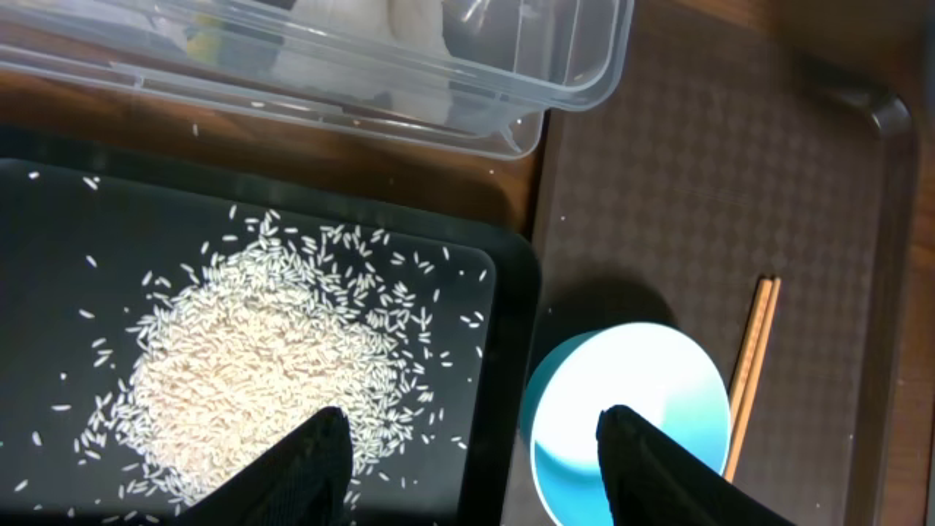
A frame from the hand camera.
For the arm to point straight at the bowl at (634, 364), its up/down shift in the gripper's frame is 10.4 centimeters down.
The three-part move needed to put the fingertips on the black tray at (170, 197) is 14.5 centimeters to the left, 0.1 centimeters up and 14.7 centimeters forward.
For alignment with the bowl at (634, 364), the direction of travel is right.
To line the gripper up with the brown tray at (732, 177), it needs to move 17.9 centimeters to the right.
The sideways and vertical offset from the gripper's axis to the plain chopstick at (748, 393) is 19.0 centimeters to the right and 14.9 centimeters down.
